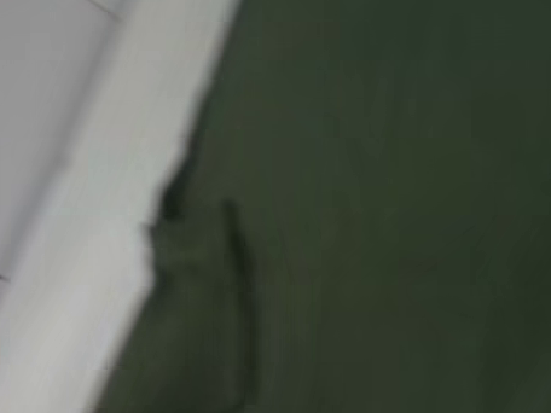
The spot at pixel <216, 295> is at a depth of 22 in.
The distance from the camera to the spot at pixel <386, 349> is 16 in.
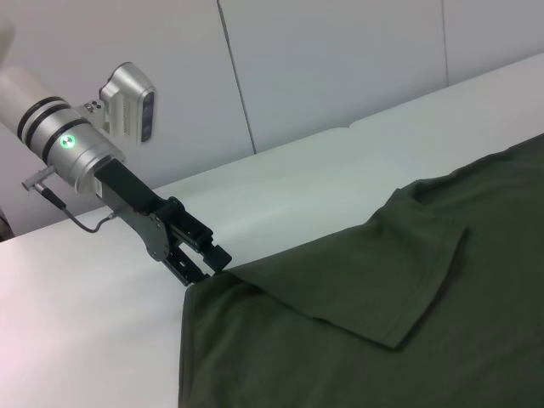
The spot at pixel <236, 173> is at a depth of 31 in.
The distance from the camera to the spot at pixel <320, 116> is 35 in.
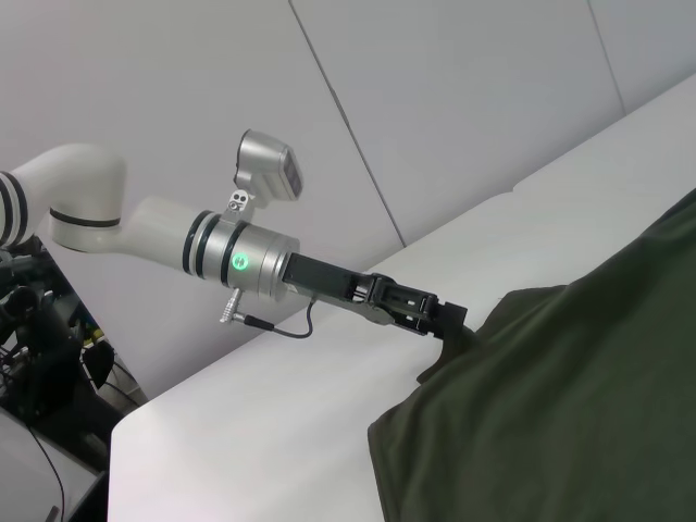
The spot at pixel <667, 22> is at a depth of 37 in.
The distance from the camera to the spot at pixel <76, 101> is 29 in.
